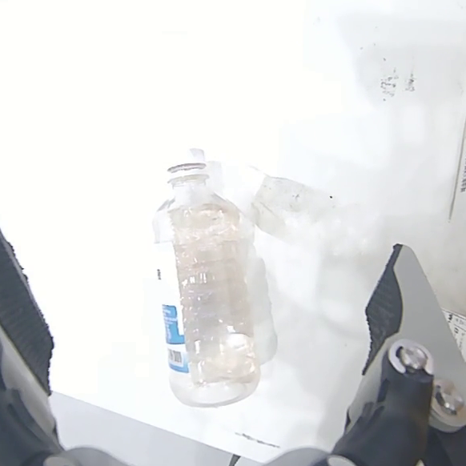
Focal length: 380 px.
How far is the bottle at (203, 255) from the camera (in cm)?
29.1
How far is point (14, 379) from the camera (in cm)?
8.4
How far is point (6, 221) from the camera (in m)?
0.37
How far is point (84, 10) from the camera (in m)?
0.35
